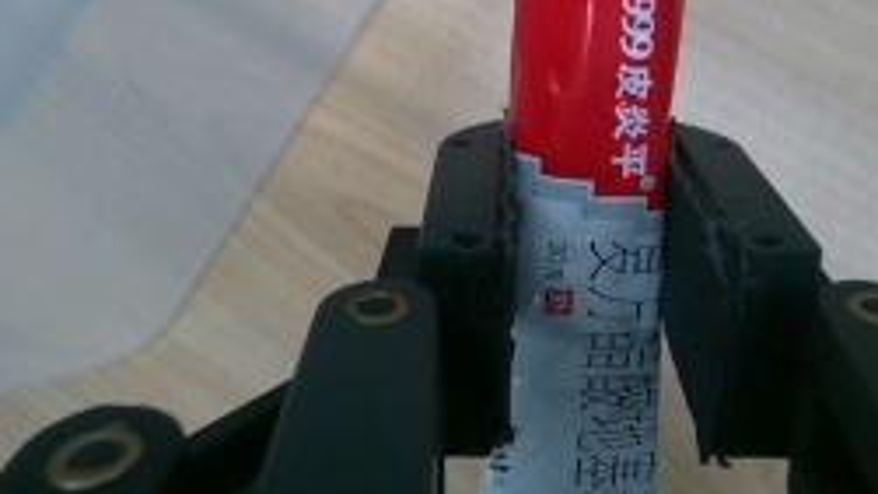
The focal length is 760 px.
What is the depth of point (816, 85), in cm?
17.2
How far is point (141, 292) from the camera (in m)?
0.179
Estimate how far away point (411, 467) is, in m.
0.053
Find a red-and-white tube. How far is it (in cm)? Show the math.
Position in the image: (571, 478)
Edges: (517, 178), (663, 185)
Size in the image = √((663 - 517)² + (185 - 178)²) = 146 px
Actual size ≈ 1.8 cm
Distance = focal length · actual size / size in the image = 760 · 1.8 / 146 = 9.4 cm
